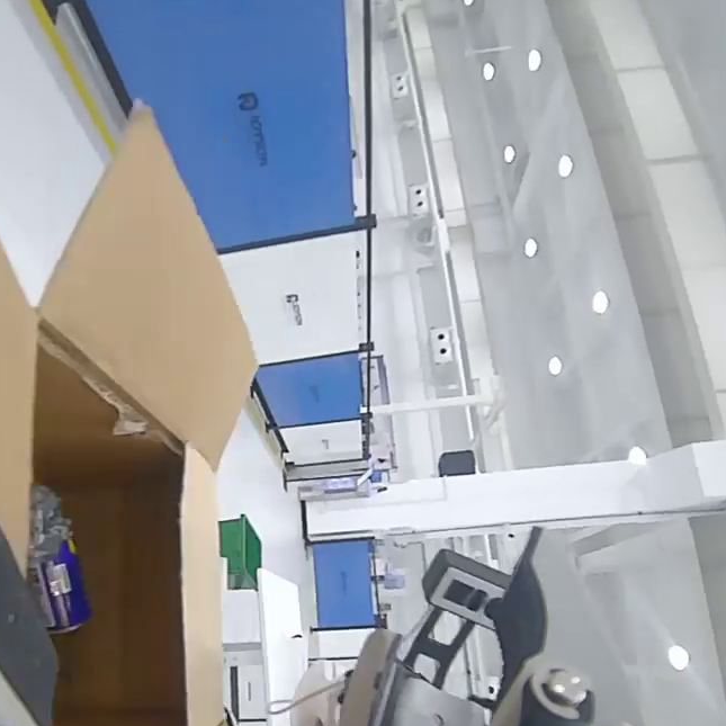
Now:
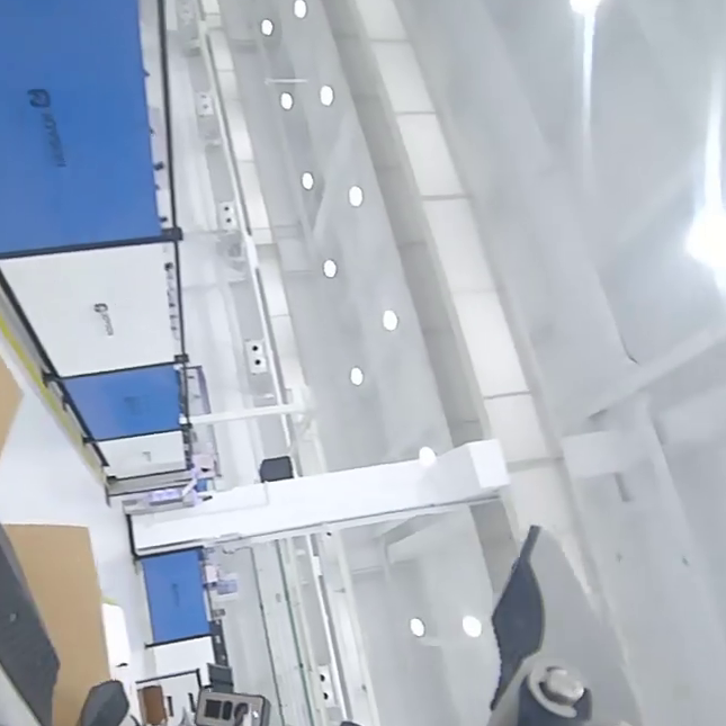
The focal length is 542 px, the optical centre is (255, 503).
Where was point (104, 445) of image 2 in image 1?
[285, 431]
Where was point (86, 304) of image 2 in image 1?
[279, 295]
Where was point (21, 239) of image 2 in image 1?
[231, 235]
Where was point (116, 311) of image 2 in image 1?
[306, 301]
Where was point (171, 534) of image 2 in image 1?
[343, 522]
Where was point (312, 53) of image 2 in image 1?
[519, 17]
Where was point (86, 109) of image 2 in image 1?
[289, 106]
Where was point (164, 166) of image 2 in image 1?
[360, 153]
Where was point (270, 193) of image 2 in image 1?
[467, 170]
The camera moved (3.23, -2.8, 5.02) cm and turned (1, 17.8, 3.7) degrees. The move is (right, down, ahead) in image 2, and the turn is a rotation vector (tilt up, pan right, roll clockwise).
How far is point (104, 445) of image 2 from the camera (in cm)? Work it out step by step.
Same point in image 1: (285, 431)
Lens distortion: small
Without the rotation = (285, 431) rotated by (-1, -17.8, -3.7) degrees = (109, 442)
Parallax in x = 109 − 104 = 5 px, too small to triangulate
Estimated depth ≈ 516.4 cm
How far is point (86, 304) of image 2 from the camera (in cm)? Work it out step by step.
Same point in image 1: (279, 295)
Lens distortion: small
Without the rotation = (279, 295) rotated by (-1, -17.8, -3.7) degrees = (94, 302)
Parallax in x = 94 − 86 = 8 px, too small to triangulate
Estimated depth ≈ 335.7 cm
